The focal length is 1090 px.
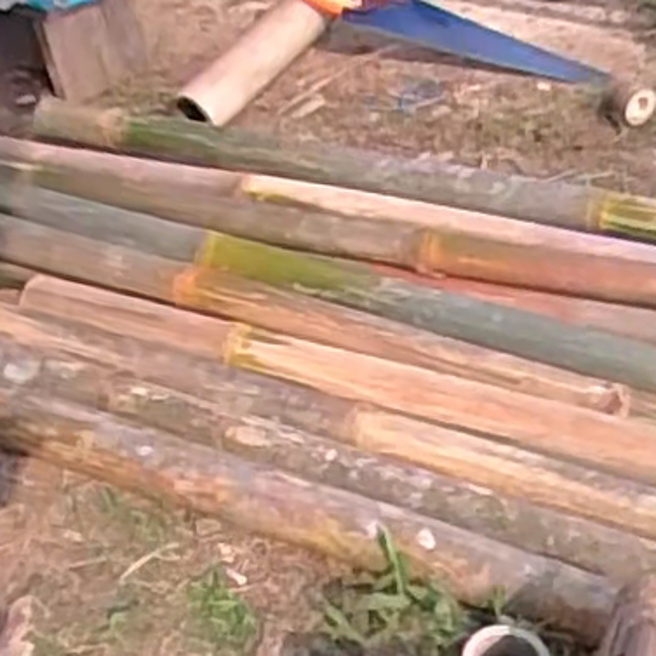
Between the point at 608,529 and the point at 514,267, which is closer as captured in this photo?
the point at 608,529

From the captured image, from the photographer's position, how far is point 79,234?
1337mm

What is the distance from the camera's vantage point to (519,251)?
1.214m

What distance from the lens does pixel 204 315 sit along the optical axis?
1.257 metres

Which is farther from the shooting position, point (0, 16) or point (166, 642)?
point (0, 16)

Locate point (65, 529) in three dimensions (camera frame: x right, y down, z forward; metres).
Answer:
(-0.251, 0.195, 1.073)

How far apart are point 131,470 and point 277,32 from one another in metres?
1.044

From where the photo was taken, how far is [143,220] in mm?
1349

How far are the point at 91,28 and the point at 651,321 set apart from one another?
1.145m

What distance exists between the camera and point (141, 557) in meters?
1.042

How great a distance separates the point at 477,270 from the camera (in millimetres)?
1226

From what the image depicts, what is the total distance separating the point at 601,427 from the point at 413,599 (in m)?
0.270

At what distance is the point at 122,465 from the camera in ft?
3.519

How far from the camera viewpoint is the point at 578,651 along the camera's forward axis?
0.906m

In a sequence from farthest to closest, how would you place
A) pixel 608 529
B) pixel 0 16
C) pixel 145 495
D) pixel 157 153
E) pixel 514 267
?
pixel 0 16
pixel 157 153
pixel 514 267
pixel 145 495
pixel 608 529

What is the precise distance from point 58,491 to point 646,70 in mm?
1247

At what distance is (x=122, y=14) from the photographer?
6.157 feet

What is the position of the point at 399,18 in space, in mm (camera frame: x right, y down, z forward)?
(119, -505, 1807)

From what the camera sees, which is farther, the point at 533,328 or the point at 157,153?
the point at 157,153

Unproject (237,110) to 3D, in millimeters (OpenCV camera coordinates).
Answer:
(-137, -337, 1739)

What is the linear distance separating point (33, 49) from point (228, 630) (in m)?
1.172

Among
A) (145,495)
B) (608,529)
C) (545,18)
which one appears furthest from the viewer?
(545,18)

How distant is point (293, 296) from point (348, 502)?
315 millimetres
